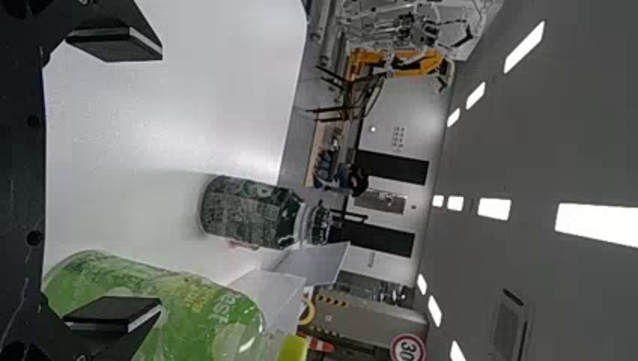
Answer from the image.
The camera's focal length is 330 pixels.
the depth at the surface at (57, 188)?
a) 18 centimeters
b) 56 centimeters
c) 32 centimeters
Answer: a
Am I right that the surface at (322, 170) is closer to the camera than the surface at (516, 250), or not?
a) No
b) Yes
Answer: a
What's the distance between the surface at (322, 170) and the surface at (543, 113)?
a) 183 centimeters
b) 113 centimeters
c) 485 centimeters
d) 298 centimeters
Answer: d
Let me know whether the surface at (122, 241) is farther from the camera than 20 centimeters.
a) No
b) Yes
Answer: b
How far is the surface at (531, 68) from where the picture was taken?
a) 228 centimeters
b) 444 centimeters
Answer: b
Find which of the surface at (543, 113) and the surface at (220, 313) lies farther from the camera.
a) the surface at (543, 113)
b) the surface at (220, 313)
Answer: a
